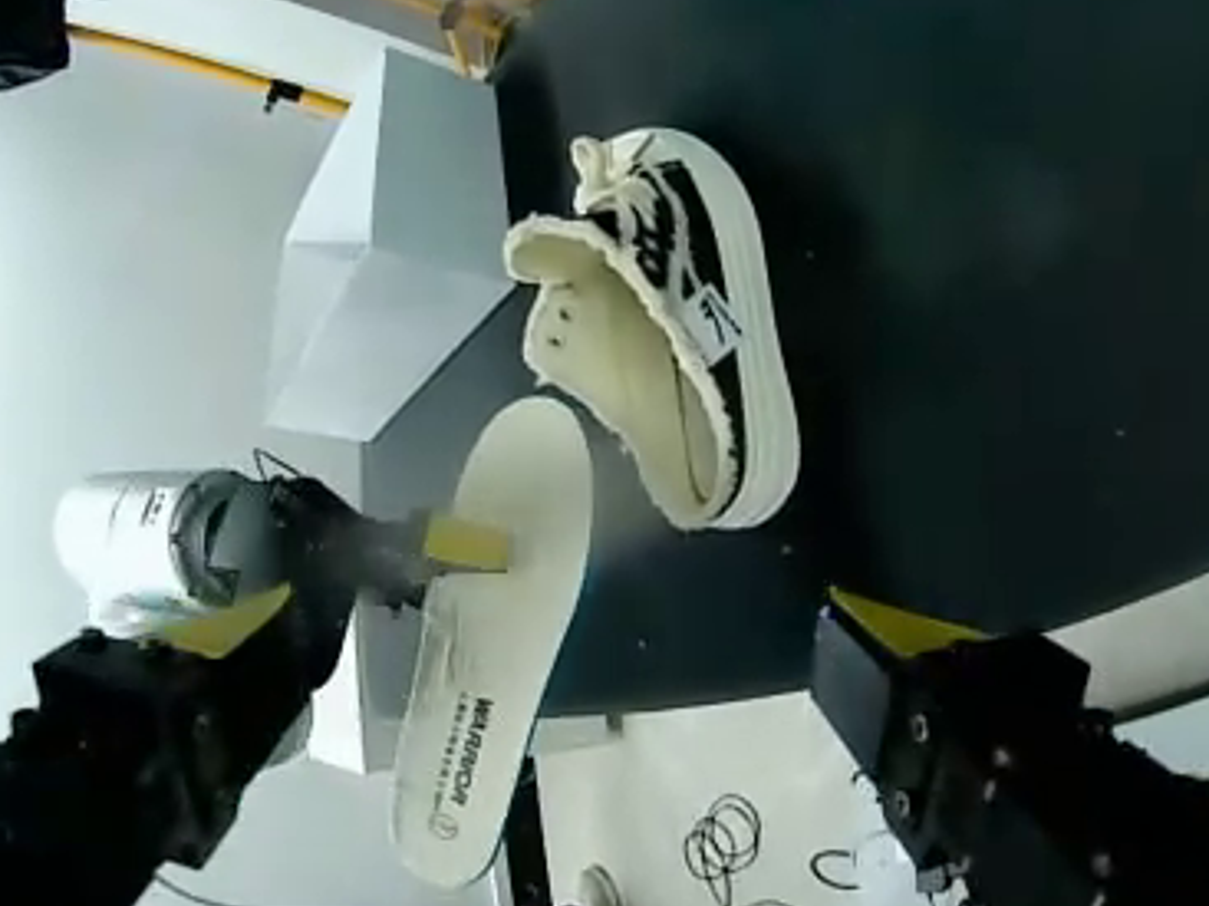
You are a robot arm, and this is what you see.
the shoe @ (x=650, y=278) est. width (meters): 0.14
